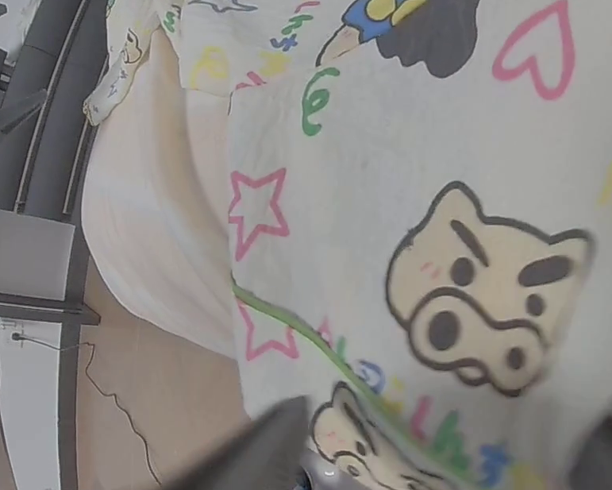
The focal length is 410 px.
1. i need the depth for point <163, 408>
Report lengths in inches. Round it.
I'd estimate 47 in.
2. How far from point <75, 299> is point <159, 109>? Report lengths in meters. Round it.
It's about 1.91 m.
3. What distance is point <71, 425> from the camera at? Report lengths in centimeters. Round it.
Maybe 179 cm.
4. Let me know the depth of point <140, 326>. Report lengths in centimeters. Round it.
I'd estimate 136 cm.
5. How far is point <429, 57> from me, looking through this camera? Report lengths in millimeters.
Maybe 95 mm.
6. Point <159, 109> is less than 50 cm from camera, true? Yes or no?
yes
